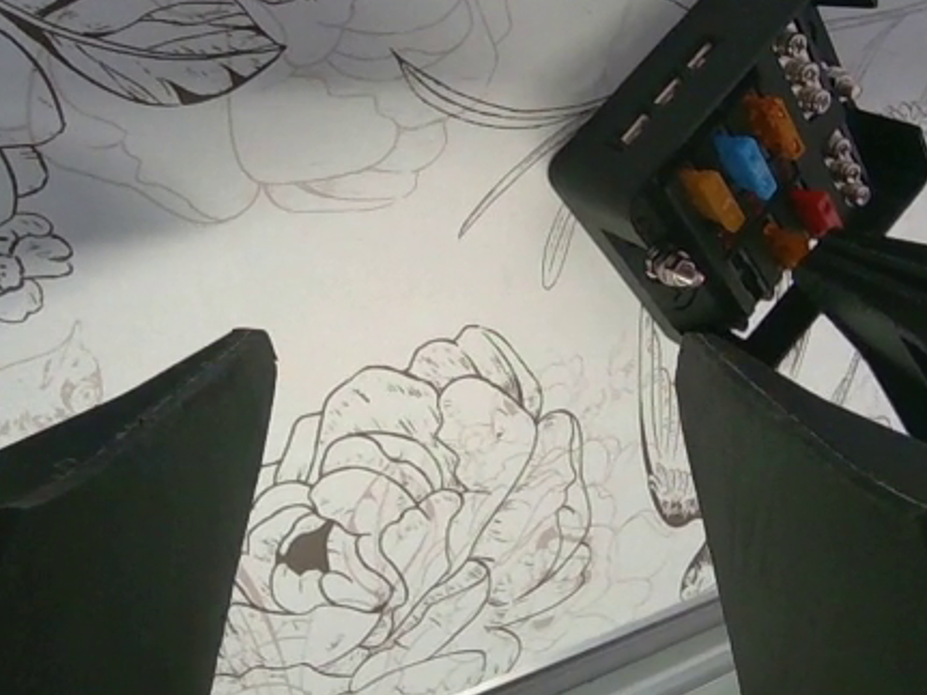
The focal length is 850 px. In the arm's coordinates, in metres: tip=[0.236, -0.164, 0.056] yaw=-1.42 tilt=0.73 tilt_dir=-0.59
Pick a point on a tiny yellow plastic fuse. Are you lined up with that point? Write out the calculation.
Tiny yellow plastic fuse: at (708, 190)
Going straight down, the gripper lands at: (335, 254)
Offset right in the picture: about 0.084 m
Offset up in the picture: about 0.011 m
Picture right, in the arm's axes = (cos(yaw), sin(yaw)) = (cos(-1.42), sin(-1.42)) = (0.150, -0.989)
Picture up, in the arm's axes = (-sin(yaw), cos(yaw)) = (0.989, 0.150)
Move = offset right * picture right + offset up * picture up = 0.084 * (0.150, -0.989) + 0.011 * (0.989, 0.150) = (0.023, -0.081) m
Goal = tip + move = (0.236, -0.164) + (0.023, -0.081) = (0.259, -0.245) m
Distance to move = sqrt(0.023^2 + (-0.081)^2) = 0.084 m
Lined up (within 0.02 m)? 0.084 >= 0.02, so no
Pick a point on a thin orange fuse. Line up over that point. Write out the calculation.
Thin orange fuse: at (771, 119)
Going straight down, the gripper lands at: (335, 254)
Offset right in the picture: about 0.102 m
Offset up in the picture: about 0.026 m
Picture right, in the arm's axes = (cos(yaw), sin(yaw)) = (cos(-1.42), sin(-1.42)) = (0.150, -0.989)
Picture up, in the arm's axes = (-sin(yaw), cos(yaw)) = (0.989, 0.150)
Move = offset right * picture right + offset up * picture up = 0.102 * (0.150, -0.989) + 0.026 * (0.989, 0.150) = (0.041, -0.097) m
Goal = tip + move = (0.236, -0.164) + (0.041, -0.097) = (0.277, -0.261) m
Distance to move = sqrt(0.041^2 + (-0.097)^2) = 0.105 m
Lined up to begin with (within 0.02 m)? 0.105 >= 0.02, so no
